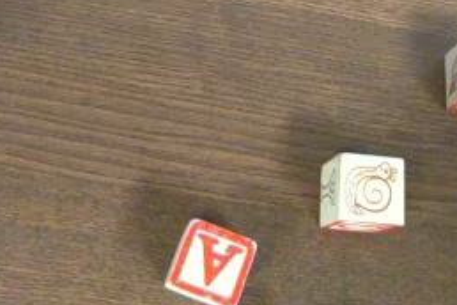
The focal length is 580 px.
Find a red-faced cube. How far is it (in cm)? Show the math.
Location: (211, 265)
Edge pixels: (198, 300), (225, 229)
Size in pixels = √((225 - 198)² + (300 - 229)²) = 76 px
Actual size ≈ 3.2 cm
Distance from the camera = focal length × actual size / size in pixels = 580 × 3.2 / 76 = 24.4 cm
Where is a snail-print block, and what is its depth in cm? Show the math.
Location: (362, 178)
Edge pixels: (321, 192), (404, 192)
Size in pixels = 404 - 321 = 83 px
Actual size ≈ 3.8 cm
Distance from the camera = focal length × actual size / size in pixels = 580 × 3.8 / 83 = 26.6 cm
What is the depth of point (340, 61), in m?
0.306
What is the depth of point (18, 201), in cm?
26.7
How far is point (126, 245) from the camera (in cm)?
26.9
